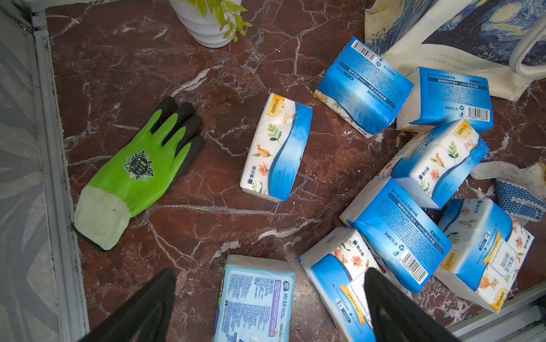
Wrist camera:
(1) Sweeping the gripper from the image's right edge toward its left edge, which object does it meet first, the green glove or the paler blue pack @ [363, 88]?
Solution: The paler blue pack.
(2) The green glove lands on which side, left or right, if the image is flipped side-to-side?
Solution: Right.
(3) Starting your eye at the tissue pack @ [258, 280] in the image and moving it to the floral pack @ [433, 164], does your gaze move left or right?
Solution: Right.
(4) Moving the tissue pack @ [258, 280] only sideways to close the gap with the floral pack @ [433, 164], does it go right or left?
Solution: Right.
